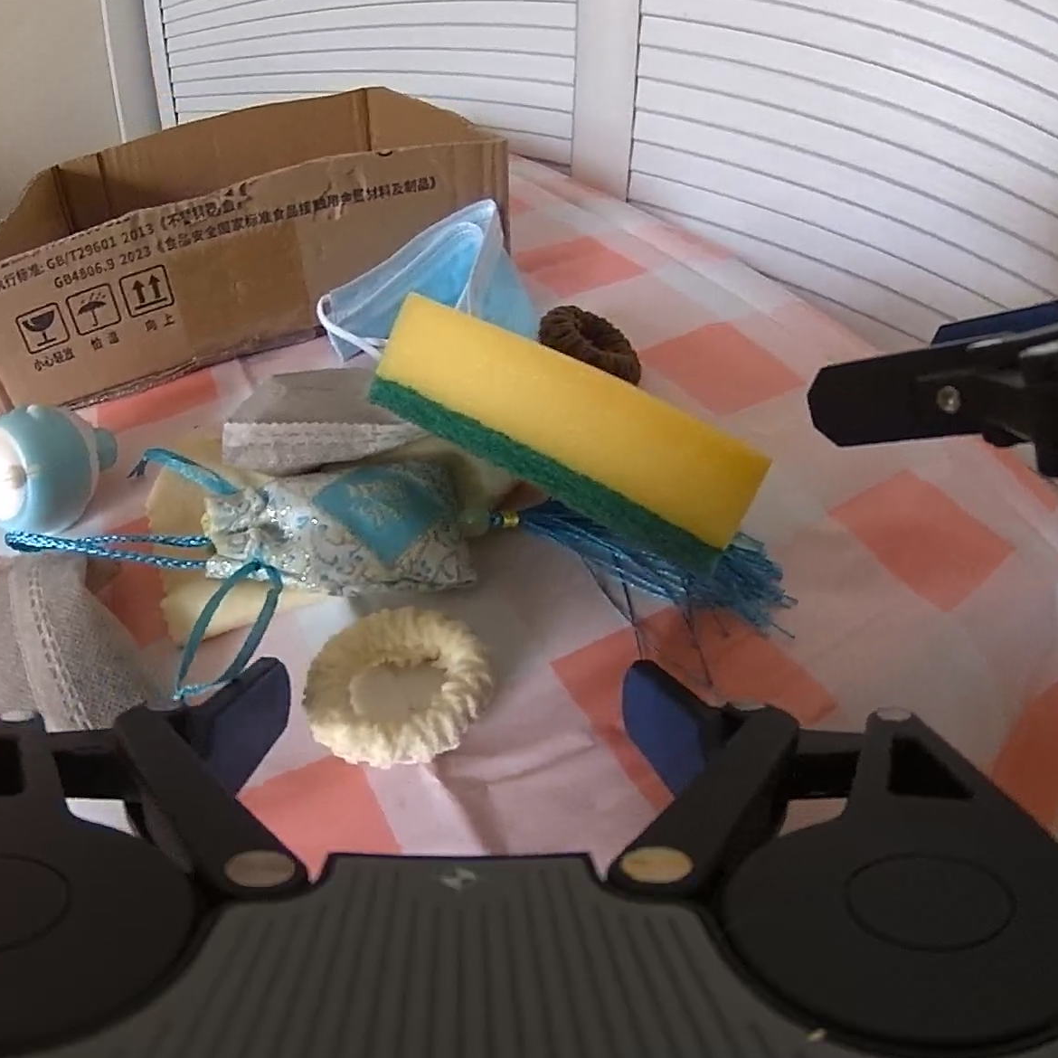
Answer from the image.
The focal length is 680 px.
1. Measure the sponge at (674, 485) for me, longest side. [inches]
3.9 inches
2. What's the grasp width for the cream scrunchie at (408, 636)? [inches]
1.8 inches
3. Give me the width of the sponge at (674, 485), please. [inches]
1.2 inches
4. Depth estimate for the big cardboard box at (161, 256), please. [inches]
9.4 inches
